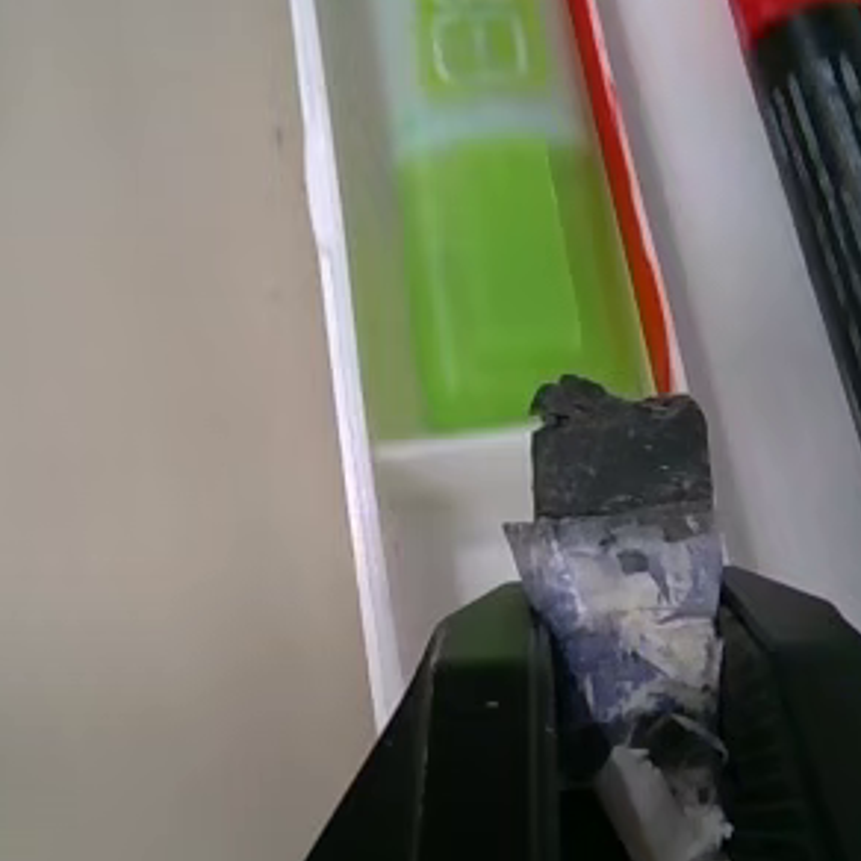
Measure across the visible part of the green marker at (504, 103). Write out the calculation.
True span ≈ 2.4 cm
Edge pixels: (391, 120), (578, 93)
Span in pixels = √((578 − 391)² + (120 − 93)²) = 189 px
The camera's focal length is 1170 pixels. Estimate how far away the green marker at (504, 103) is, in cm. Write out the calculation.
Distance from the camera = focal length × true span / span in pixels = 1170 × 2.4 / 189 = 14.9 cm
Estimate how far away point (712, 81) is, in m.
0.166
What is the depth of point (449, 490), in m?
0.140
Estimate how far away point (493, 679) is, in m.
0.077
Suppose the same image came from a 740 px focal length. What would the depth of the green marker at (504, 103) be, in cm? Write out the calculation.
Distance from the camera = focal length × true span / span in pixels = 740 × 2.4 / 189 = 9.4 cm
